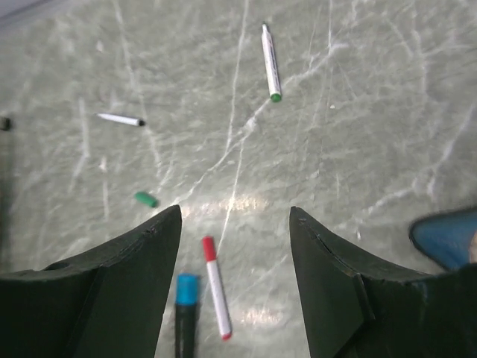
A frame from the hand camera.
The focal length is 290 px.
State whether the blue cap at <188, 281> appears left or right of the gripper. left
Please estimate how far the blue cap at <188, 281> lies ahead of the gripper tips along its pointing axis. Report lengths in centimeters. about 5.0 cm
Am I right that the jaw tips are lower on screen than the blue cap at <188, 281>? no
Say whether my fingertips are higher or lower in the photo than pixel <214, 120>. lower
